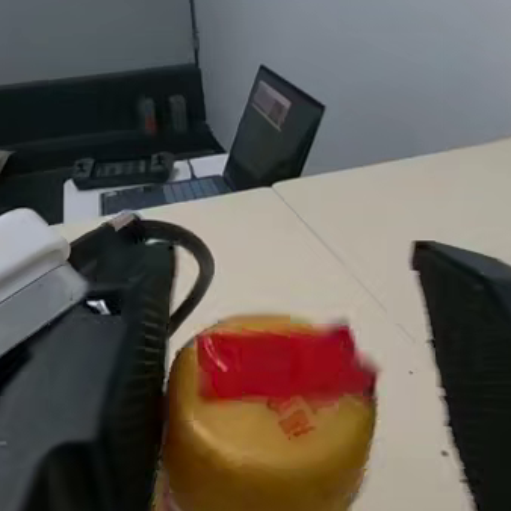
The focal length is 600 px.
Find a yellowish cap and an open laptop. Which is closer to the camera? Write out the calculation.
Yellowish cap: pixel (266, 443), depth ≈ 8.1 cm
Open laptop: pixel (272, 127), depth ≈ 95.4 cm
Depths: 8.1 < 95.4
Closer: yellowish cap
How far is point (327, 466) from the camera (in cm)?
8.1
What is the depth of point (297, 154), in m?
0.890
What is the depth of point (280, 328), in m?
0.095
